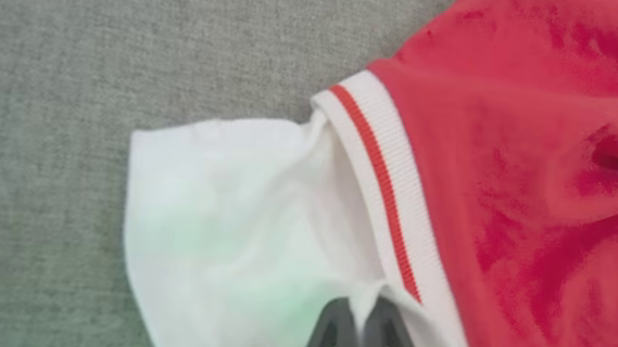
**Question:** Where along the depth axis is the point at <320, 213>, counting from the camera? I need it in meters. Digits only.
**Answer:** 0.126

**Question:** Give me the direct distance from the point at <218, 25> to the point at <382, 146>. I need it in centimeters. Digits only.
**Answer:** 5.7

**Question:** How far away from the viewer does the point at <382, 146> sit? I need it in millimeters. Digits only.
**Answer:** 133

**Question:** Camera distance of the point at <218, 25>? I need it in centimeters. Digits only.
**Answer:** 15.4

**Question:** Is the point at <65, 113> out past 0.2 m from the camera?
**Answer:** no

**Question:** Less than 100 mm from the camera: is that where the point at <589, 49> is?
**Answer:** no

